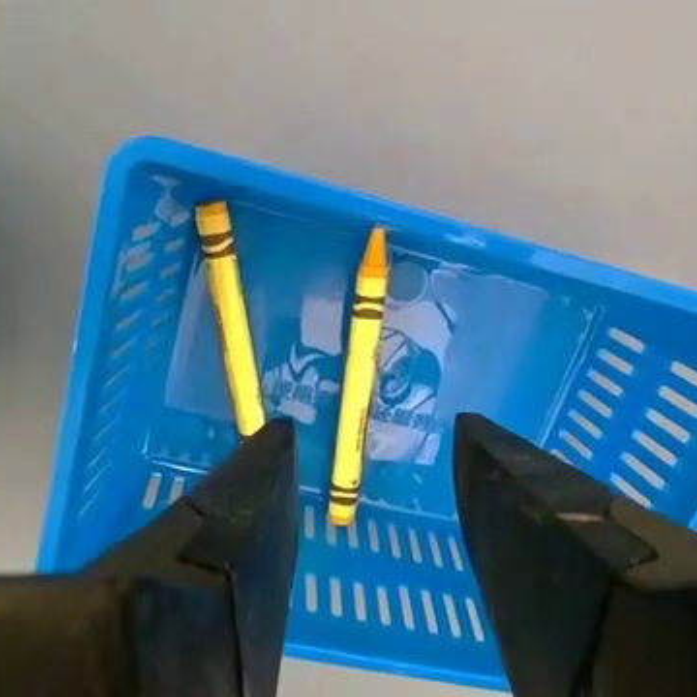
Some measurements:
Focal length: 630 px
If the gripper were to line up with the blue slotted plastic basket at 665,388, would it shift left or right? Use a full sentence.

To grasp the blue slotted plastic basket at 665,388, the jaws have to slide right.

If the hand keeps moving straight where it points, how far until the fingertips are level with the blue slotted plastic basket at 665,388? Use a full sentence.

In the pointing direction, the distance still to close between the jaws and the blue slotted plastic basket at 665,388 is 5.4 cm.

